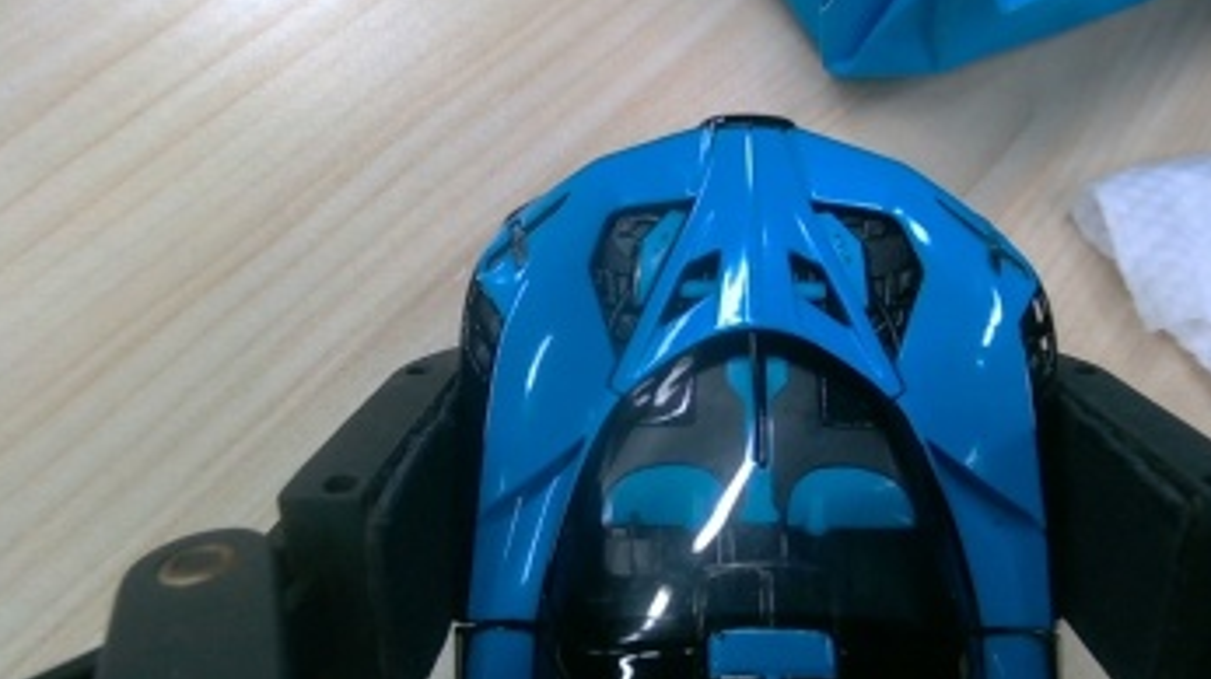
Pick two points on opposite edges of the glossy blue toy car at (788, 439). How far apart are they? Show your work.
Actual size ≈ 5.5 cm
Endpoints: (486, 438), (1035, 441)
Size in pixels = √((1035 - 486)² + (441 - 438)²) = 549 px
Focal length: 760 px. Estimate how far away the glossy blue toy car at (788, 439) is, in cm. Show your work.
Depth = focal length × actual size / size in pixels = 760 × 5.5 / 549 = 7.6 cm
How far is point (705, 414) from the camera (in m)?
0.074
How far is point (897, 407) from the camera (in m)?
0.074
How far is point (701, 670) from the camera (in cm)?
6.7
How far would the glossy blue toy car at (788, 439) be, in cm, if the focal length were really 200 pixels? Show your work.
Depth = focal length × actual size / size in pixels = 200 × 5.5 / 549 = 2.0 cm
